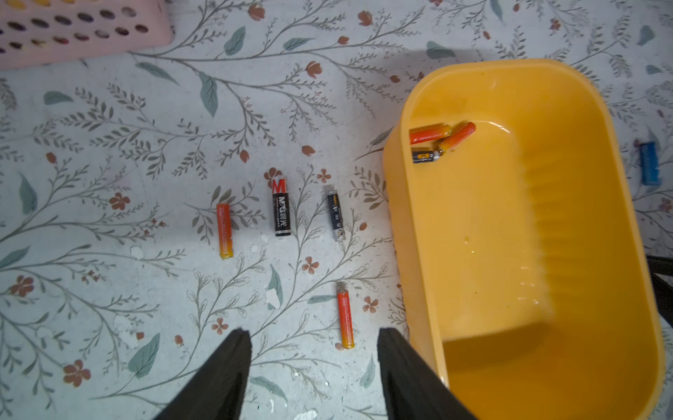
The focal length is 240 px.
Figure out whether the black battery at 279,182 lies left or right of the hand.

Left.

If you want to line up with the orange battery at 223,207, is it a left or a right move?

Left.

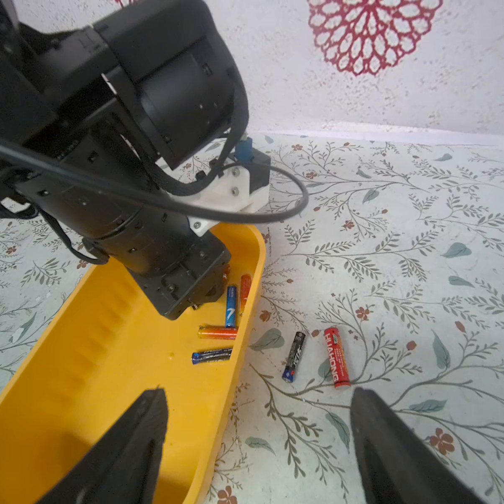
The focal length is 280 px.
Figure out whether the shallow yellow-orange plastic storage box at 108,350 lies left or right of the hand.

Left.

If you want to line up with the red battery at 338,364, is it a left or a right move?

Right.

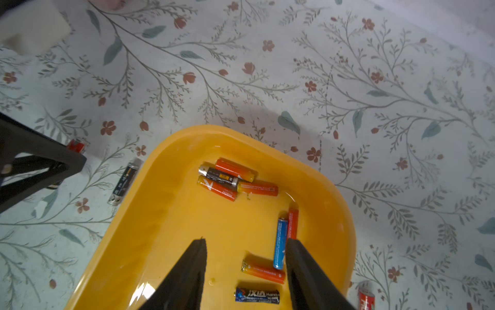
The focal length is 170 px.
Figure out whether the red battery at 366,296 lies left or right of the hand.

Right.

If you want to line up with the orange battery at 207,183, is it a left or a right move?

Left.

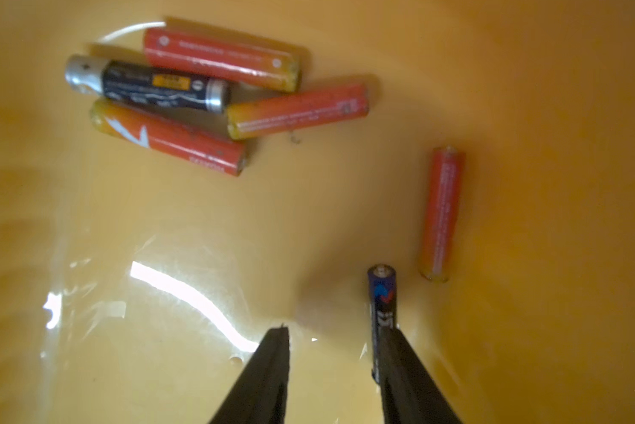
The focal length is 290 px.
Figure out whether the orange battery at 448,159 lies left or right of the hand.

Right.

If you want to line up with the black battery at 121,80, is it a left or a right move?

Left.

